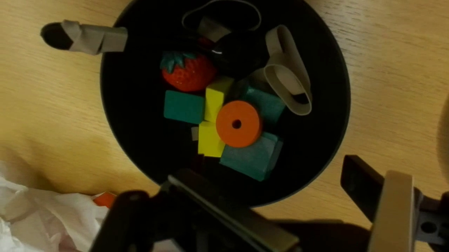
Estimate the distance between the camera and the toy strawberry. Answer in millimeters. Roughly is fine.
Approximately 191 millimetres
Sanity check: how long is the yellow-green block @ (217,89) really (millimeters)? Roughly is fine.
Approximately 40 millimetres
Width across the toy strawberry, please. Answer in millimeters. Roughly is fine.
Approximately 42 millimetres
